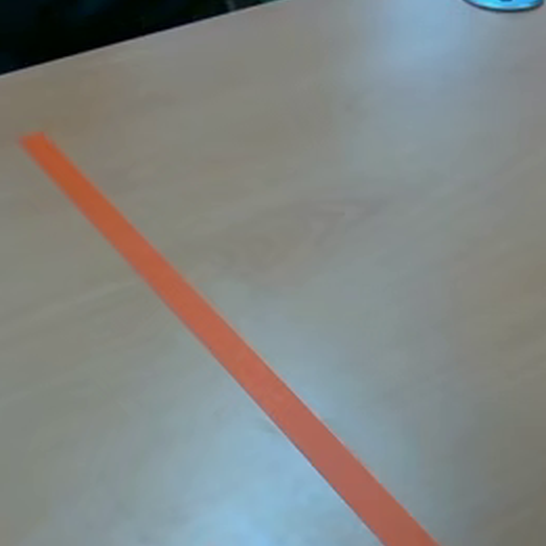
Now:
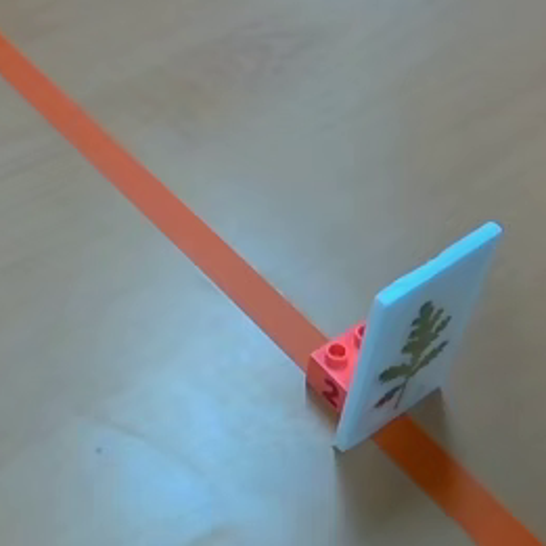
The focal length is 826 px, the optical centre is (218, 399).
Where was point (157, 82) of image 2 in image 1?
[233, 238]
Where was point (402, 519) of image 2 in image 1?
out of view
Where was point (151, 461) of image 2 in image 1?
out of view
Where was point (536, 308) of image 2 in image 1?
out of view
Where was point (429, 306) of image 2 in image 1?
moved
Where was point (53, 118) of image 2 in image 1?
[136, 264]
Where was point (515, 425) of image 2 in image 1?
out of view
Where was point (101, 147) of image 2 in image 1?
[178, 293]
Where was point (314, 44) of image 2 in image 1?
[380, 212]
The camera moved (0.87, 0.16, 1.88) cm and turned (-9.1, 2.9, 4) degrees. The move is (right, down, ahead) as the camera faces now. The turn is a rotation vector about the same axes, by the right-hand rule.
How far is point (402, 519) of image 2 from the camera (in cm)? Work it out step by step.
Match in image 1: out of view, so can't triangulate
Depth ≈ 31.0 cm
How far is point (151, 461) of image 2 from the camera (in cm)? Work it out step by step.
Match in image 1: out of view, so can't triangulate
Depth ≈ 32.3 cm
